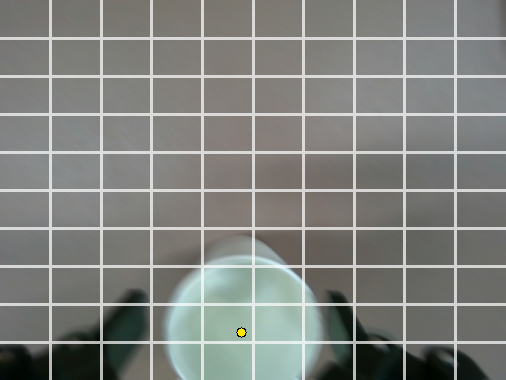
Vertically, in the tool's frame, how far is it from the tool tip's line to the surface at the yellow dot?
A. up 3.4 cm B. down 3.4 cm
B
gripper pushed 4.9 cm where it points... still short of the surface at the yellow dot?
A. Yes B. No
B
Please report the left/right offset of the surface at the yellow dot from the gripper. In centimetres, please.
Right 0.1 cm
